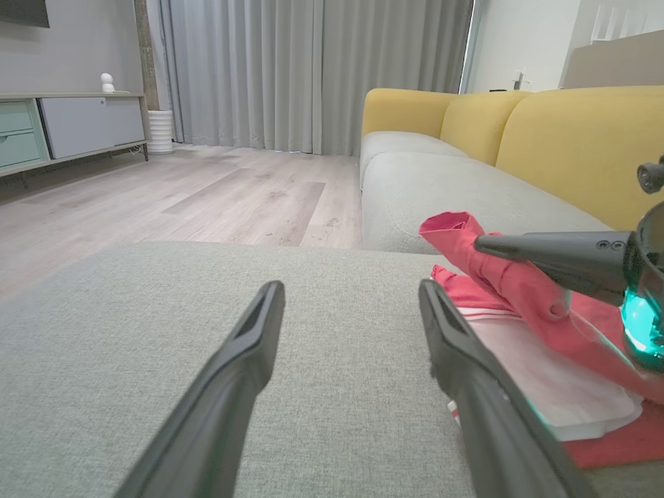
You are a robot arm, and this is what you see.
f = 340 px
In this picture, how far from the camera is the point at 348,288? Reply in plain English.
Answer: The camera is separated from the point at 348,288 by 13.9 inches.
What is the distance between the camera and the point at 240,377? Reply in plain English.
Answer: In camera coordinates, the point at 240,377 has a depth of 2.8 inches.
Determine the distance from the point at 180,166 to the point at 473,205. Reply in plain English.
Answer: The distance separating the point at 180,166 and the point at 473,205 is roughly 99.4 inches.
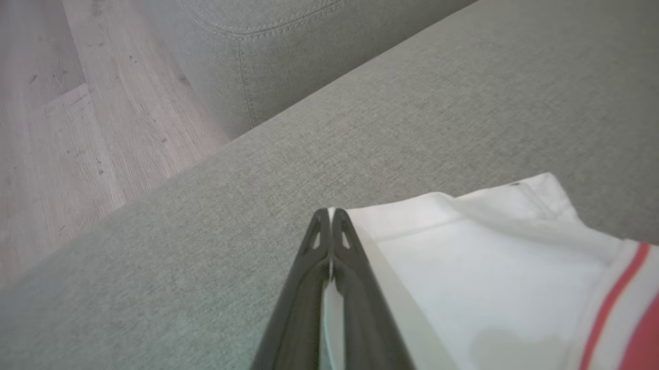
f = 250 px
In this picture, how far from the camera is the point at 441,131? Reply in plain English.
Answer: The camera is separated from the point at 441,131 by 5.6 inches.
What is the distance between the camera and the point at 260,168? Reply in plain English.
Answer: In camera coordinates, the point at 260,168 has a depth of 5.8 inches.
Determine the distance from the point at 243,89 to the point at 260,168. Reply in plain English.
Answer: The distance separating the point at 243,89 and the point at 260,168 is roughly 6.7 inches.
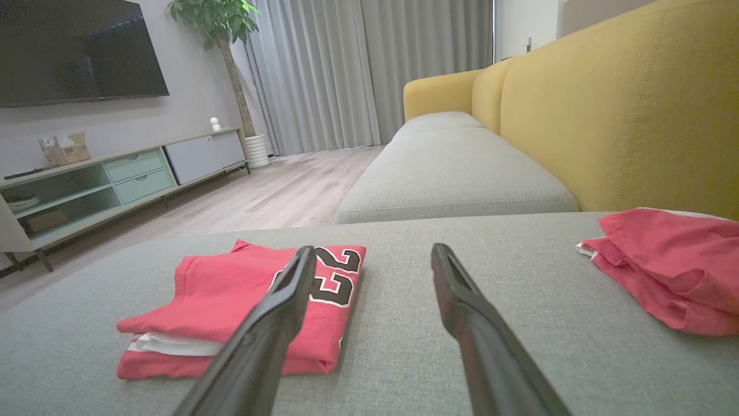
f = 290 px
In this picture, how far from the camera is the point at 417,40? Reply in plain English.
Answer: The camera is separated from the point at 417,40 by 125.7 inches.
What is the distance between the camera and the point at 499,59? Reply in plain English.
Answer: In camera coordinates, the point at 499,59 has a depth of 111.1 inches.
Determine the distance from the point at 350,121 to the point at 600,352. Reply in plain English.
Answer: The distance separating the point at 350,121 and the point at 600,352 is roughly 151.2 inches.
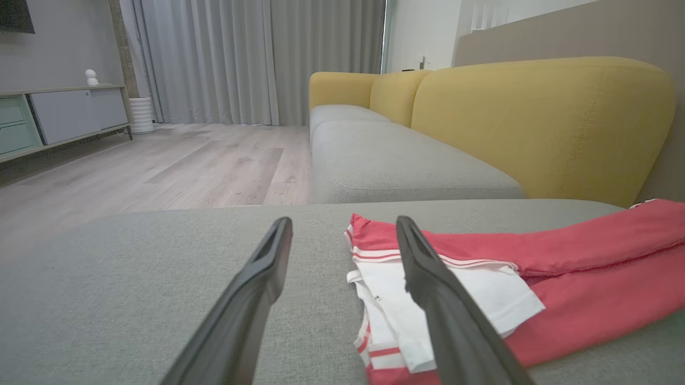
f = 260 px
In this picture, how far from the camera is the point at 534,189? Reply in plain English.
Answer: The camera is separated from the point at 534,189 by 28.4 inches.
What is the distance between the camera and the point at 457,213? Reply in plain English.
Answer: In camera coordinates, the point at 457,213 has a depth of 16.5 inches.
Determine the distance from the point at 455,312 to the point at 534,189. Reply in plain English.
Answer: The distance separating the point at 455,312 and the point at 534,189 is roughly 32.9 inches.
